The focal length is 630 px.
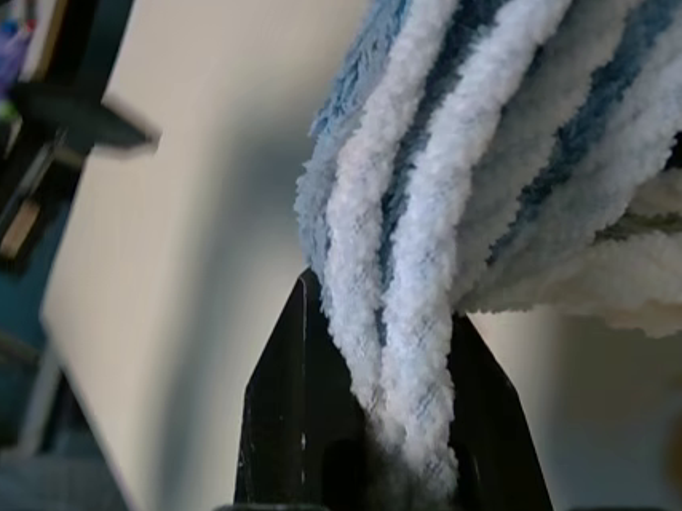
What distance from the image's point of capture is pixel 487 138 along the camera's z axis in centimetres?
7.9

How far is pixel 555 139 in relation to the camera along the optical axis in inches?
3.38

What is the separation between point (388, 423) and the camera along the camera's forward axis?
8.1cm

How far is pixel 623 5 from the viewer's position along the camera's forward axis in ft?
0.262

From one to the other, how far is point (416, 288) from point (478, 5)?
0.037 meters

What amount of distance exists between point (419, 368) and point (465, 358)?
0.016m

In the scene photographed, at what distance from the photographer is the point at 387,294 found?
0.273 ft

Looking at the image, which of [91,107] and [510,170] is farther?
[91,107]

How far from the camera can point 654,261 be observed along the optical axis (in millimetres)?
96

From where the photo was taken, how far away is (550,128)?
0.084 meters

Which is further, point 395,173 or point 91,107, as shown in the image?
point 91,107

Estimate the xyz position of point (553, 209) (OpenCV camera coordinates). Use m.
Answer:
(0.030, -0.007, 0.091)

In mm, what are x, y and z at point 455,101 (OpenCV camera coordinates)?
(14, -19, 79)

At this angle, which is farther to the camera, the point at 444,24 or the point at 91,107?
the point at 91,107

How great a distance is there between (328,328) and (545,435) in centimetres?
14.5

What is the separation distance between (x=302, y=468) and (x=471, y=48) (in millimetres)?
56

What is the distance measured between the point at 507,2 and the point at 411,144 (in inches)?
0.82

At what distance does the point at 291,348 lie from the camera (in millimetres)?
93

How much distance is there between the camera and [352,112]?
0.286ft

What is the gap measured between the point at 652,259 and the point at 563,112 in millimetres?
29

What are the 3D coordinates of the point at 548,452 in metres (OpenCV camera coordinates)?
(0.068, 0.064, 0.209)
